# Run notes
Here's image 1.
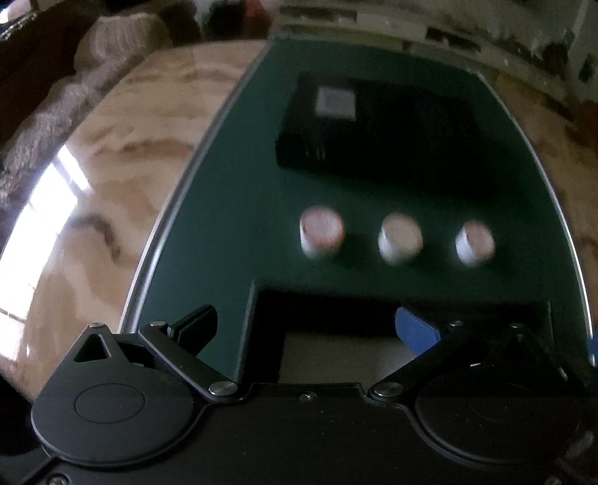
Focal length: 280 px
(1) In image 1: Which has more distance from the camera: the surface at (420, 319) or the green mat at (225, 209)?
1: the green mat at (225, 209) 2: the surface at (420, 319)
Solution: 1
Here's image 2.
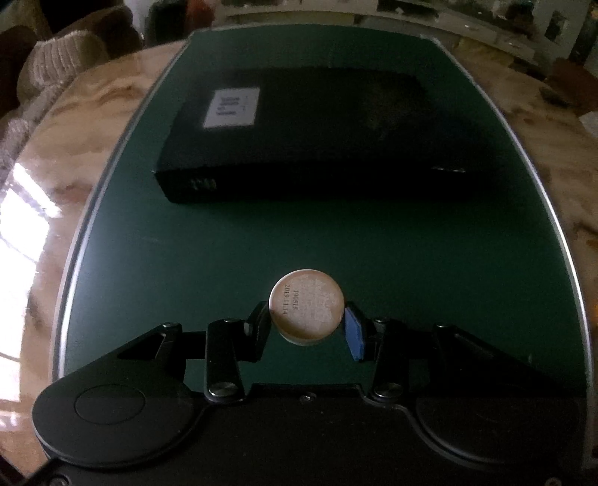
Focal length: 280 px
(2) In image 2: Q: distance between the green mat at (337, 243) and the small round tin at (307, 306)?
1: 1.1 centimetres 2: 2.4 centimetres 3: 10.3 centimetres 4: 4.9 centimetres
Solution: 3
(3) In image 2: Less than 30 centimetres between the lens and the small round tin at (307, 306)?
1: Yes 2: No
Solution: 1
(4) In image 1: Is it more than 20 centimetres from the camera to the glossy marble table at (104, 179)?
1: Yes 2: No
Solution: 1
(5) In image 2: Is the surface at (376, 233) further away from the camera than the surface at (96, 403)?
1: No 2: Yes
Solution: 2
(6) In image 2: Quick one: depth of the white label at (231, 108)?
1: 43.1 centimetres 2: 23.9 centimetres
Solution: 2
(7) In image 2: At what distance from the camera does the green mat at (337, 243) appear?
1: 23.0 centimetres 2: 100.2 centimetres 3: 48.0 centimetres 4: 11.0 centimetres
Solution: 1
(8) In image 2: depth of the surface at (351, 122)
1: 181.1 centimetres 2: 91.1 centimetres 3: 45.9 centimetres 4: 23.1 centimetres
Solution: 4
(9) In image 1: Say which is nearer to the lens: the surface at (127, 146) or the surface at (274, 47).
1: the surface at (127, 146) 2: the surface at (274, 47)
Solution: 1
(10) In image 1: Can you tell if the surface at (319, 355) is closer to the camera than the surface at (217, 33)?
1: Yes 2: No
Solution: 1
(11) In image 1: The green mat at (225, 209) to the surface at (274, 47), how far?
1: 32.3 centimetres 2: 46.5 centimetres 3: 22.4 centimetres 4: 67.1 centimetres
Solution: 2
